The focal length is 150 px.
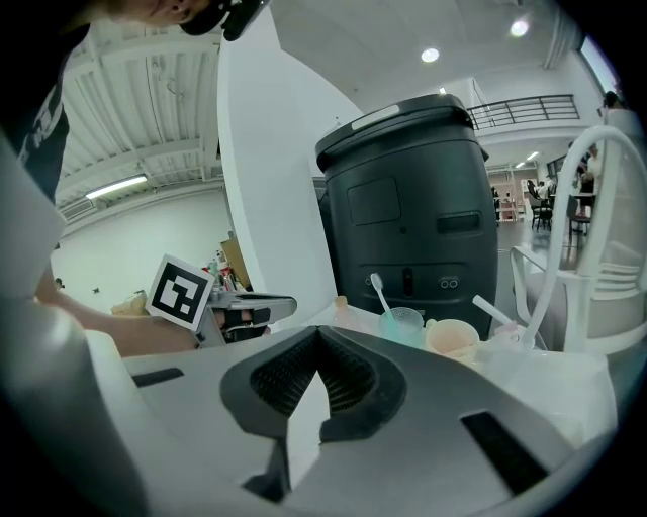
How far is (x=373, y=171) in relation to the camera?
15.64 inches

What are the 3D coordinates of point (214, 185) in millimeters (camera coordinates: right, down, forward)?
(-2451, -1588, 2929)

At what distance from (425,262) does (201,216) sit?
13.927 ft

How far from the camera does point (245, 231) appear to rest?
39.1 centimetres

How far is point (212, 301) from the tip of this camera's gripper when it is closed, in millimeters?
125

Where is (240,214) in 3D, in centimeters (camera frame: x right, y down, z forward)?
(-22.6, -11.0, 39.0)

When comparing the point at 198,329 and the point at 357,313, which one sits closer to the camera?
the point at 198,329

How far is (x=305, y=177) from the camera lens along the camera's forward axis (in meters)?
0.46

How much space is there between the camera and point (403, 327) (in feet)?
0.80

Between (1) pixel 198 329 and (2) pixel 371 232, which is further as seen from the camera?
(2) pixel 371 232

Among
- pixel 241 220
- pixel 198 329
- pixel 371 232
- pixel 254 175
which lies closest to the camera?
pixel 198 329

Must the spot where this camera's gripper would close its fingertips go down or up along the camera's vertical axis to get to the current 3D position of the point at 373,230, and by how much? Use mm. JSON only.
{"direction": "up", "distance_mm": 124}

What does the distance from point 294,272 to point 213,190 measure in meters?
4.16

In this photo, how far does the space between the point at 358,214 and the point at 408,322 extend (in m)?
0.34

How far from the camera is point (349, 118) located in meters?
1.78

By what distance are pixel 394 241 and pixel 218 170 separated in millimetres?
3720

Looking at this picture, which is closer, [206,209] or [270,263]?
[270,263]

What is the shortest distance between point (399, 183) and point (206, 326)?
1.608ft

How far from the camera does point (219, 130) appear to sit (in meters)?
0.42

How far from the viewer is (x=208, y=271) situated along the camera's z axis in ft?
4.37

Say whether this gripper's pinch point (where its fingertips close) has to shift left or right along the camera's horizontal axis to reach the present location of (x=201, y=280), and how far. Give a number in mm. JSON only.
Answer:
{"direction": "left", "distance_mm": 120}

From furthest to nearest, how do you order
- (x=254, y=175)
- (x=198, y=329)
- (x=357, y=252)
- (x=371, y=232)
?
(x=357, y=252) > (x=371, y=232) > (x=254, y=175) > (x=198, y=329)

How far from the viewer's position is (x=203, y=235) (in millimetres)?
3101

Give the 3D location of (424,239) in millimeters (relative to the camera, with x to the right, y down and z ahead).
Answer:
(276, -38, 365)

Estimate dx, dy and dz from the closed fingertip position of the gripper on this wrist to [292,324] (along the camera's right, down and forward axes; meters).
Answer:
(-0.080, 0.161, 0.328)

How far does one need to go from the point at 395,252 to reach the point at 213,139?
280.4cm

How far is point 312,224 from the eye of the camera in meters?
0.48
